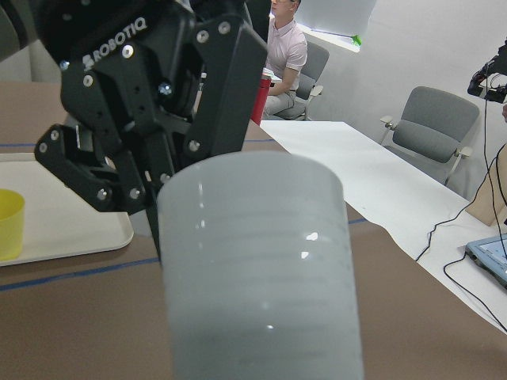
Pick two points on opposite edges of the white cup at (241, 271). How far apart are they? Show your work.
Physical span ~ 6.9 cm
Edge pixels: (164, 278), (352, 261)
Span in pixels = sqrt((352 - 164)**2 + (278 - 261)**2) = 189 px
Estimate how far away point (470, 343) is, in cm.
58.0
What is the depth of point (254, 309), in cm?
11.1
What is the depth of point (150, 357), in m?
0.441
